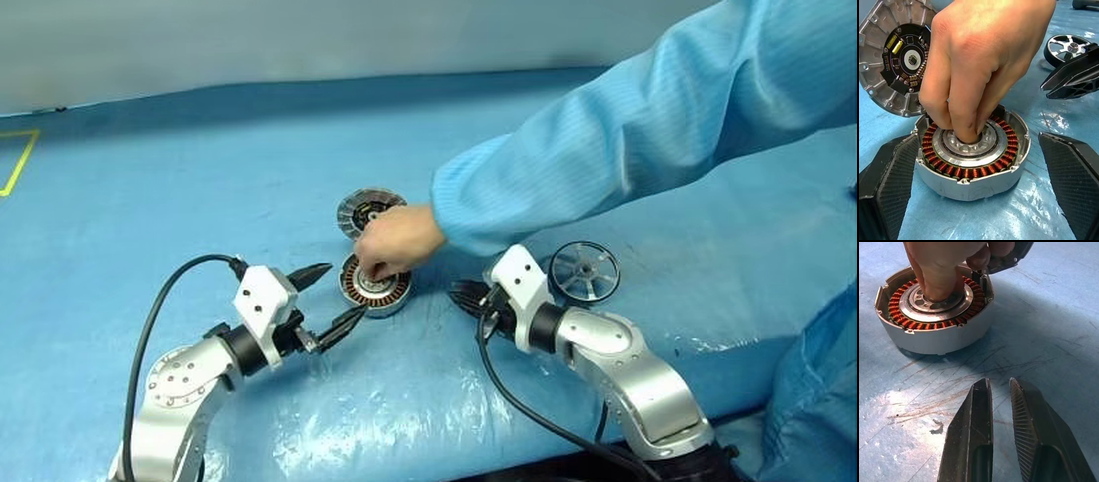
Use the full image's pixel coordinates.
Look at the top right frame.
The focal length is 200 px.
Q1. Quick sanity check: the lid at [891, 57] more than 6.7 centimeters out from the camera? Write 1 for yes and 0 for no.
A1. 1

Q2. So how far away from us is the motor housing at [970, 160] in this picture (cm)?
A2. The camera is 12.6 centimeters from the motor housing at [970, 160].

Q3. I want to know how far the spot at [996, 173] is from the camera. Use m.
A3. Close to 0.114 meters.

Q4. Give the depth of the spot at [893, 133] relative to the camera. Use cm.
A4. About 17.4 centimeters.

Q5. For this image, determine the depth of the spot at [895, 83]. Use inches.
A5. It's roughly 5.2 inches from the lens.

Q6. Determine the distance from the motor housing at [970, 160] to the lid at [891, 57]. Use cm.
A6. Close to 8.6 centimeters.

